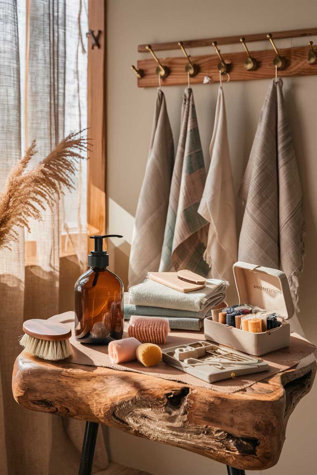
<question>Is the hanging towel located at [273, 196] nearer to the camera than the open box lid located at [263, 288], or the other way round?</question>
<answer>The open box lid.</answer>
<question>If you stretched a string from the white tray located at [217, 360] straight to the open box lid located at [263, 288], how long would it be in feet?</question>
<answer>0.7 ft.</answer>
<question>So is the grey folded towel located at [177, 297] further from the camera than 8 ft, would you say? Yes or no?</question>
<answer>No.</answer>
